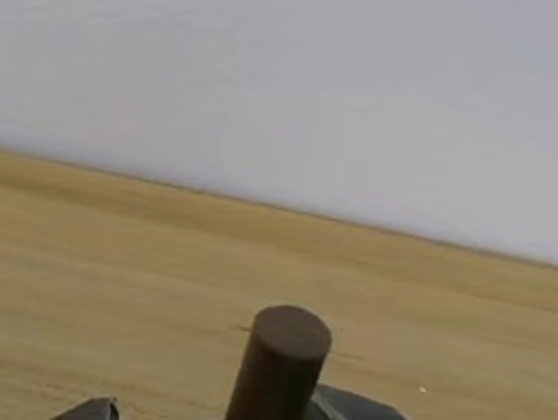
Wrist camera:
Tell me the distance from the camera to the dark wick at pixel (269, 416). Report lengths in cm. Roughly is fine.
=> Approx. 7 centimeters.
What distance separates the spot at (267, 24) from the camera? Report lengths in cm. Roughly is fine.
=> Approx. 20 centimeters.
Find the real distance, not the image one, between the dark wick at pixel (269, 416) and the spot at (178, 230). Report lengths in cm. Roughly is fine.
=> Approx. 14 centimeters.
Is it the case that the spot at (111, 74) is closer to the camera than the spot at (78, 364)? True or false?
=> False.
